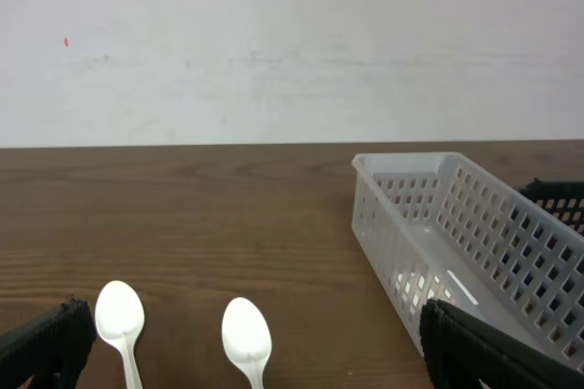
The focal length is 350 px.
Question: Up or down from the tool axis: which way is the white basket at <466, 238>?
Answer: down

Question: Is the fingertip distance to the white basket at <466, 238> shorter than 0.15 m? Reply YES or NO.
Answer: NO

